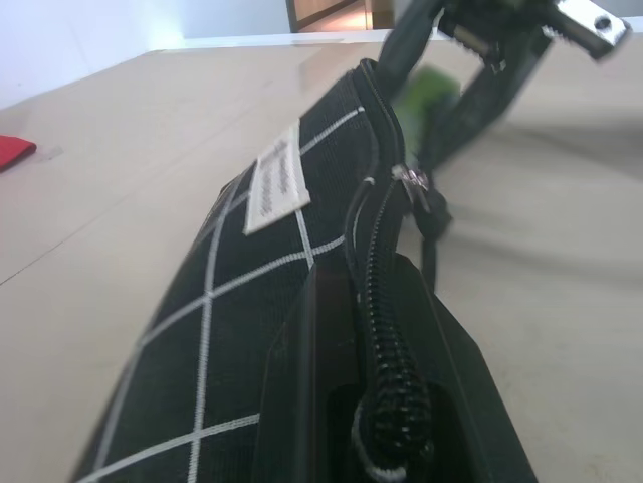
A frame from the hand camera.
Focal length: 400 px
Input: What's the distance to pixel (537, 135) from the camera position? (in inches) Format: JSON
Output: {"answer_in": 10.8}
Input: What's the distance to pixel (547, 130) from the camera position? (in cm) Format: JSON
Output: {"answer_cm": 28.0}
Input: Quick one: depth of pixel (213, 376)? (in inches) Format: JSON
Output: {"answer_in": 4.3}
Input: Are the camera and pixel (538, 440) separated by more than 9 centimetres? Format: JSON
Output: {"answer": true}
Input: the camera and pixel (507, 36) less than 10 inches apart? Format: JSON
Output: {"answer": true}
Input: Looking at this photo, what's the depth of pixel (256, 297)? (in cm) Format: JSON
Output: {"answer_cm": 12.2}
